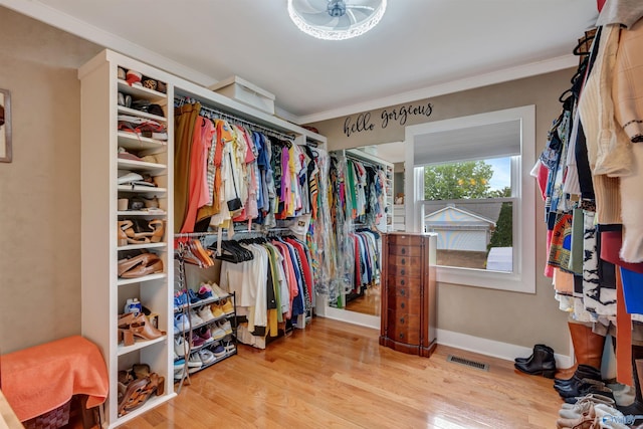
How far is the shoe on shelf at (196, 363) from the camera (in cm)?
223.4
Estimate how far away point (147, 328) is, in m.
1.86
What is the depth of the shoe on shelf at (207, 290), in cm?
240.4
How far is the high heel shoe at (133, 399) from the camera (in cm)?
178.8
